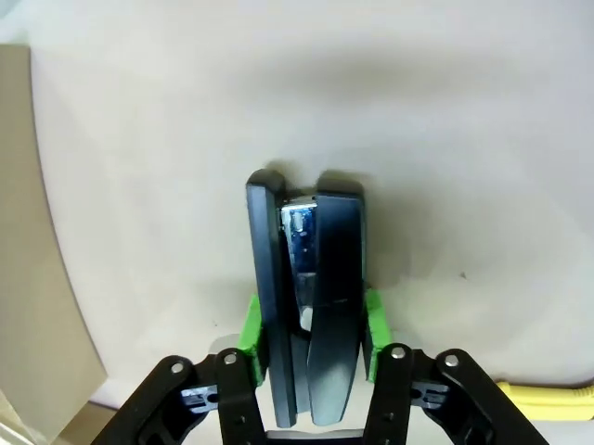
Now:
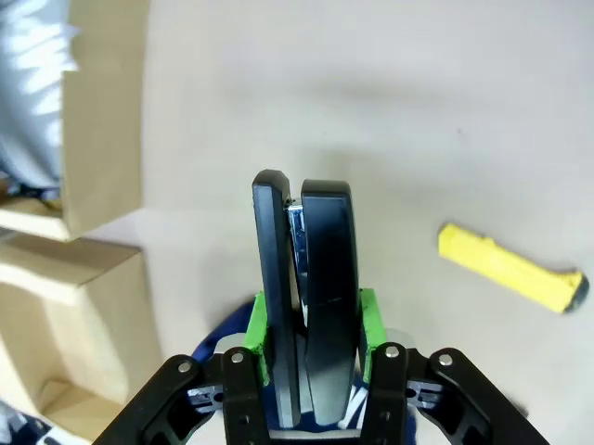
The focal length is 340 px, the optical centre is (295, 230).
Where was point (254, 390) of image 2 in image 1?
on the gripper
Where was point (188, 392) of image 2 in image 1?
on the gripper
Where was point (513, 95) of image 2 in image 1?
[543, 205]
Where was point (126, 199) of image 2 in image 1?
[87, 383]
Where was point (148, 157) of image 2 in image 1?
[94, 333]
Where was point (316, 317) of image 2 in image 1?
moved
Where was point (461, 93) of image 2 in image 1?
[467, 223]
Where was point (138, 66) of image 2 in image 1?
[46, 240]
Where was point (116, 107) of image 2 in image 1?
[36, 303]
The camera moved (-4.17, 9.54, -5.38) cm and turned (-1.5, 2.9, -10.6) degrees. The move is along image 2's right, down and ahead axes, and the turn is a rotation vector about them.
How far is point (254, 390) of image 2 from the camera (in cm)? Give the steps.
Same point in image 1: it moves with the camera, so can't triangulate
Depth ≈ 9.2 cm
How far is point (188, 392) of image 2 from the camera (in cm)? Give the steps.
Same point in image 1: it moves with the camera, so can't triangulate
Depth ≈ 9.7 cm
